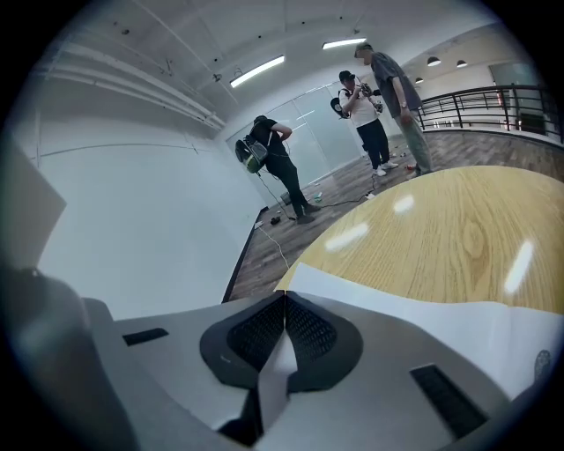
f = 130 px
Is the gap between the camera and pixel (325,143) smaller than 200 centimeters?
No.

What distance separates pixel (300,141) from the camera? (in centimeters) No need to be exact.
Somewhere near 335 centimeters.

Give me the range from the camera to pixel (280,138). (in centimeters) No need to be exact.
Roughly 146 centimeters.

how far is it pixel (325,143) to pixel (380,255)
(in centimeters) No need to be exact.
Around 418 centimeters, point to point.

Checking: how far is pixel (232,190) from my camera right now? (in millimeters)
That's 2919 millimeters.

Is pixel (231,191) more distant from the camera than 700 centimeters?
No.

